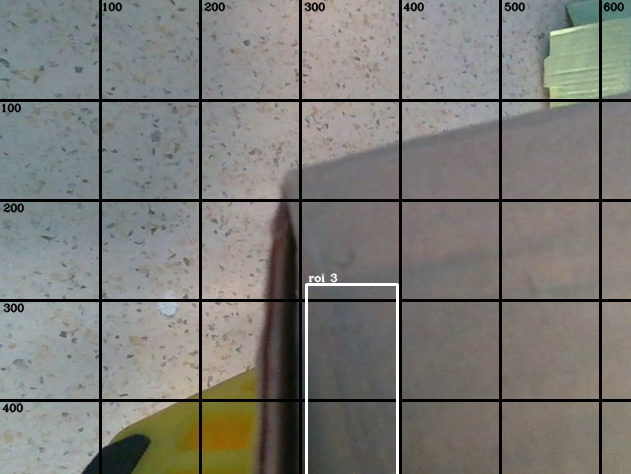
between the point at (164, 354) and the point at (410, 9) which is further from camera The point at (410, 9), it's more distant.
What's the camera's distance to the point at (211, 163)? Maybe 0.197 m.
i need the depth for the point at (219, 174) 0.199 m or so.
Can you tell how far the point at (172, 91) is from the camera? About 0.191 m from the camera.
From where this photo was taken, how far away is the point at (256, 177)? The depth is 0.206 m.
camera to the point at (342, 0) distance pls It's about 0.231 m away.
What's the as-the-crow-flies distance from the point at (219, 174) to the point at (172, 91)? Around 0.041 m, point to point.
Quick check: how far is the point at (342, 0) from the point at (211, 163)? 0.113 m or so.
